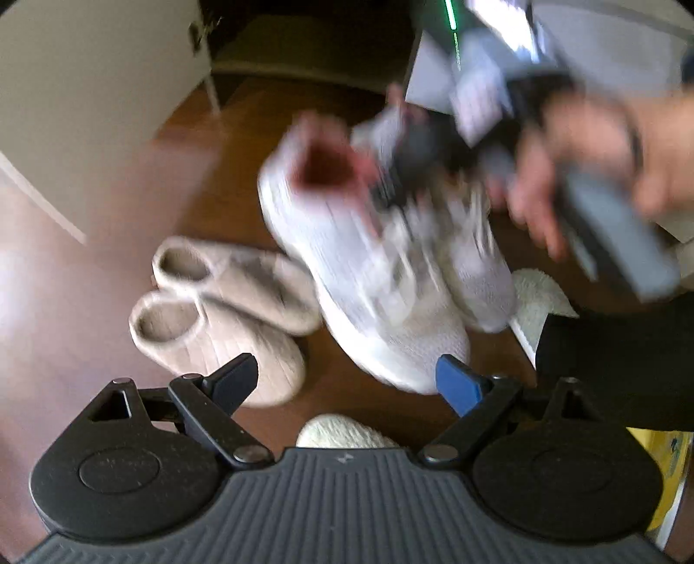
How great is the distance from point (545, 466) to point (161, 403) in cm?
10.4

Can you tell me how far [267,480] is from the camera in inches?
2.04

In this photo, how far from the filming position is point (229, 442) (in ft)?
0.207

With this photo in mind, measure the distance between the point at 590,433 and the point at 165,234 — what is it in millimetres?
609

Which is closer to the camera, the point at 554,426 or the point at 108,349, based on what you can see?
the point at 554,426

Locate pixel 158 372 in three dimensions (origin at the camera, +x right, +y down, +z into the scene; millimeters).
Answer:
(-300, 139, 425)

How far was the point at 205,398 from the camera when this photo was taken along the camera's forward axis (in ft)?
0.272

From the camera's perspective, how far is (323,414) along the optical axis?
43.1 centimetres

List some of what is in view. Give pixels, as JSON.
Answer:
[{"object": "white fluffy slipper", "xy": [343, 432]}, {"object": "dark trouser leg", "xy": [616, 360]}]

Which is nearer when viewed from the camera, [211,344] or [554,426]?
[554,426]

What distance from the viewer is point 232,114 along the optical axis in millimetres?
624

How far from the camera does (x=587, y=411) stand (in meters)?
0.070

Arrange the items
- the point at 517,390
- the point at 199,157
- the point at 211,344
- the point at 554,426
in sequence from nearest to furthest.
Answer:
the point at 554,426, the point at 517,390, the point at 211,344, the point at 199,157

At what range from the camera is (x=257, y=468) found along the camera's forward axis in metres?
0.056

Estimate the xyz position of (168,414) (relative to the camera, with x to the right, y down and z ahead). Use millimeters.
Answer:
(-57, 41, 83)

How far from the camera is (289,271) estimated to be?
19.17 inches

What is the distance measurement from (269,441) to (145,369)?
227mm
